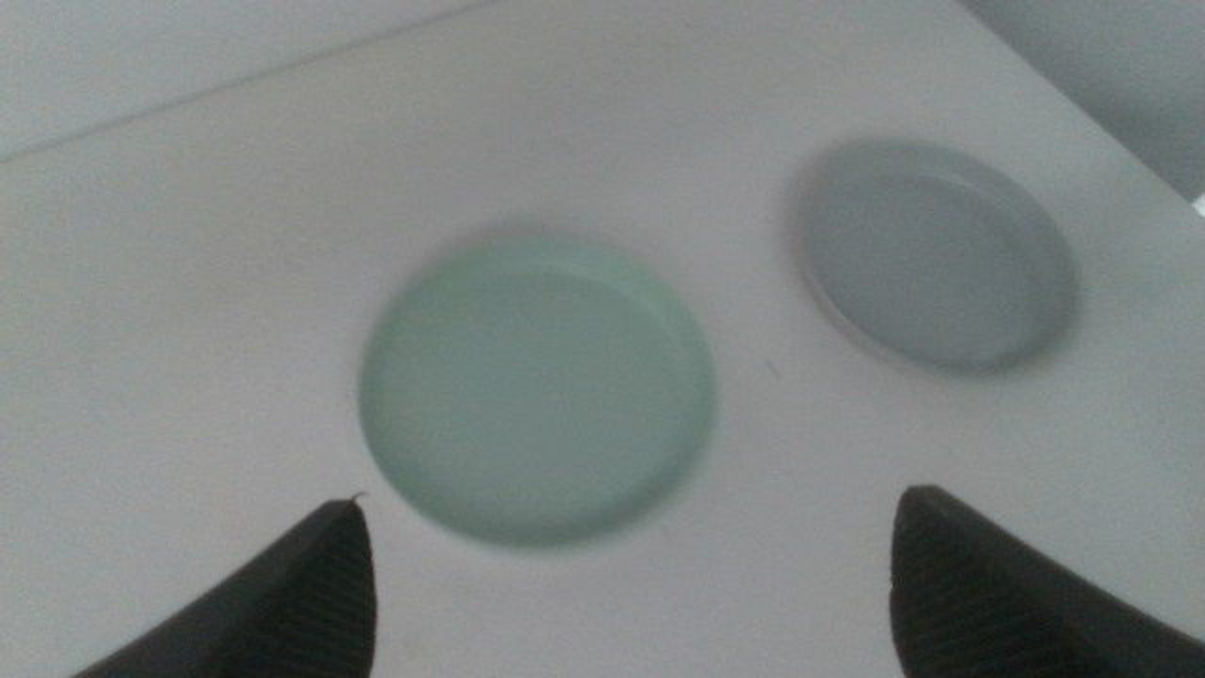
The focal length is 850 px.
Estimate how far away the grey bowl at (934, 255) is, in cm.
54.2
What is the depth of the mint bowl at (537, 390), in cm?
47.8
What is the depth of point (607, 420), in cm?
47.5
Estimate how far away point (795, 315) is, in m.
0.535
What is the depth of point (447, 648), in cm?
40.0
